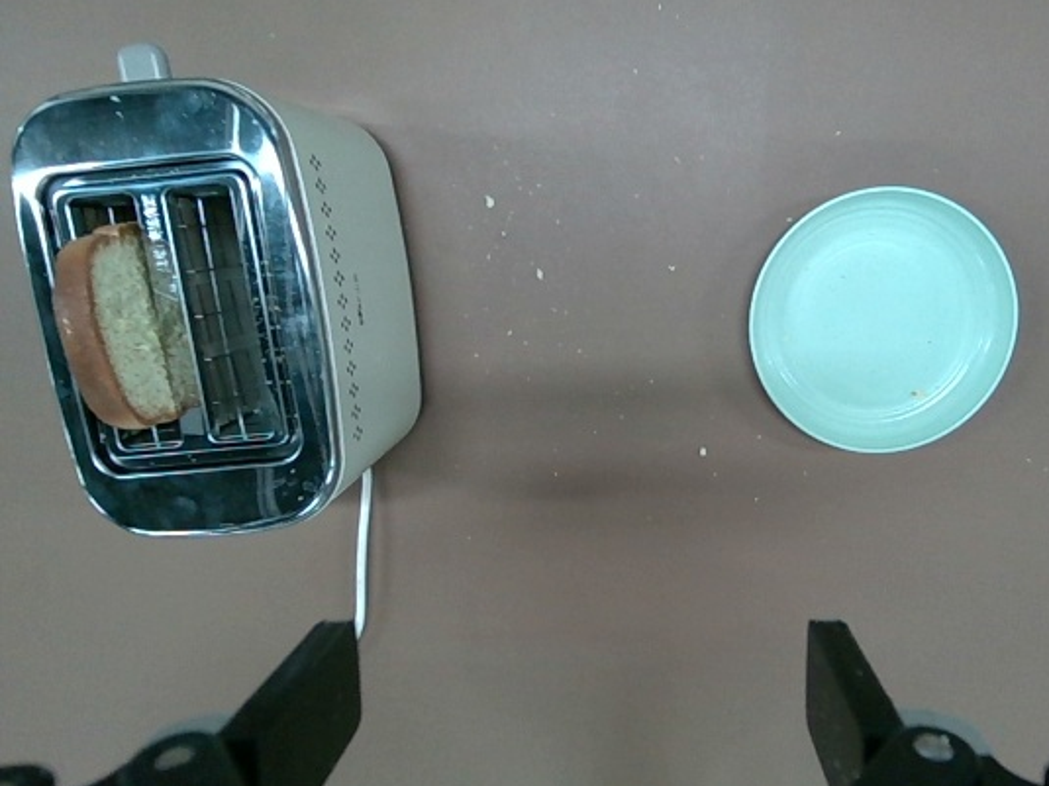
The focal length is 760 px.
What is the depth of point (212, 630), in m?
0.636
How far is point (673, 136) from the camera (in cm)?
56.3
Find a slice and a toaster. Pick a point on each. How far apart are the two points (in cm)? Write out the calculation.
Slice: pixel (128, 351), depth: about 37.8 cm
Toaster: pixel (259, 198), depth: about 39.4 cm
Gap in the image plane: about 9.9 cm
Depth gap = 39.4 - 37.8 = 1.6 cm
Straight-line distance = sqrt(gap in the image plane^2 + depth gap^2) = sqrt(9.9^2 + 1.6^2) = 10.0 cm
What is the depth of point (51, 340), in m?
0.406
